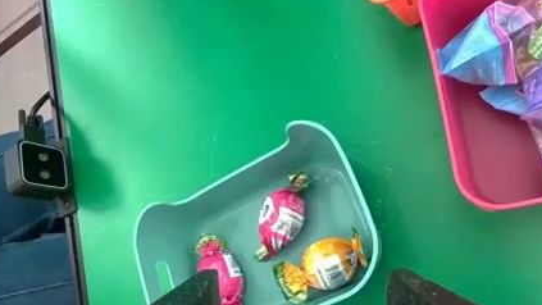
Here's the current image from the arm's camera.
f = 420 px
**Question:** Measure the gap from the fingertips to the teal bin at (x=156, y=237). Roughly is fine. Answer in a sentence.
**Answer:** The distance from the fingertips to the teal bin at (x=156, y=237) is 8in.

